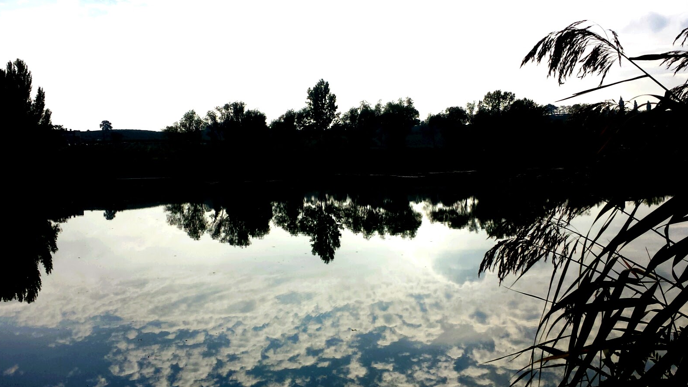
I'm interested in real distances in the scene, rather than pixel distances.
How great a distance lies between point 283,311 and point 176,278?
3432 millimetres

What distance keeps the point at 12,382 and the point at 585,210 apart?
642cm

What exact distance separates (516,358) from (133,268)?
28.7 feet

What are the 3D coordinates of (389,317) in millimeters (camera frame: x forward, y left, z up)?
(7354, -706, -1933)

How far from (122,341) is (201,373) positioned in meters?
1.81

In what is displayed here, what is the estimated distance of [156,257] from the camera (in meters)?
12.1

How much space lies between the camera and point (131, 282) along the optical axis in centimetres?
976

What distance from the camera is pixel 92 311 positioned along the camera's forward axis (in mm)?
8021

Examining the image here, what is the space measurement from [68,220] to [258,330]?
16118 mm

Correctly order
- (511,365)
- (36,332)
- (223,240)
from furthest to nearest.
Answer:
(223,240), (36,332), (511,365)

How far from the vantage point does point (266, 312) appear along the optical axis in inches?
301

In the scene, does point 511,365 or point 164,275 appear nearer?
point 511,365

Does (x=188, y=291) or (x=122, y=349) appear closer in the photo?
(x=122, y=349)

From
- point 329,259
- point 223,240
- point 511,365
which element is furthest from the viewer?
point 223,240

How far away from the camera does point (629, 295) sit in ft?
23.1

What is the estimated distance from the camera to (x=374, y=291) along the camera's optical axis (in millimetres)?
8634

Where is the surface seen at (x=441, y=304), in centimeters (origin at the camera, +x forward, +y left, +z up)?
(794, -163, -185)

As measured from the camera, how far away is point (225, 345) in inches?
253

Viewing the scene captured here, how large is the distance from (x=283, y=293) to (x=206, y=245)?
5.45 m

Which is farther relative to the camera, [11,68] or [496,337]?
[11,68]

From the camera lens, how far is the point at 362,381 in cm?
536

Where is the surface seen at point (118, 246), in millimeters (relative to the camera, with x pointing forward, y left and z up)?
(13708, 6688, -1566)

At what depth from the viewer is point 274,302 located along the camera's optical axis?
26.7 ft
